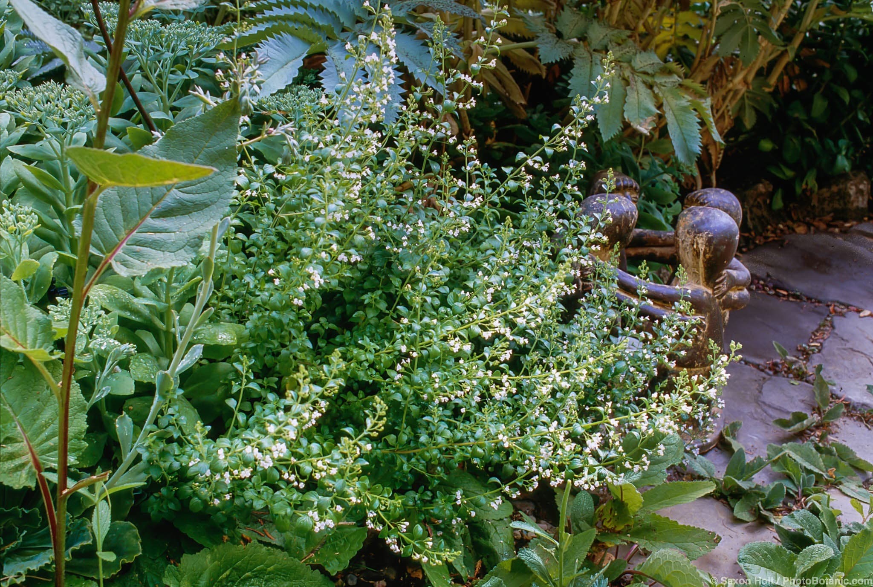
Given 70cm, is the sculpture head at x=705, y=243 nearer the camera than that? no
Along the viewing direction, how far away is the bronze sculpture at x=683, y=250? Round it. 102cm
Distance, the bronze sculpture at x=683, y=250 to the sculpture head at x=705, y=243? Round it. 3cm
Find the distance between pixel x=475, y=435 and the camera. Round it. 74cm
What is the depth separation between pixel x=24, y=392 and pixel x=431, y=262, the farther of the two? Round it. 17cm
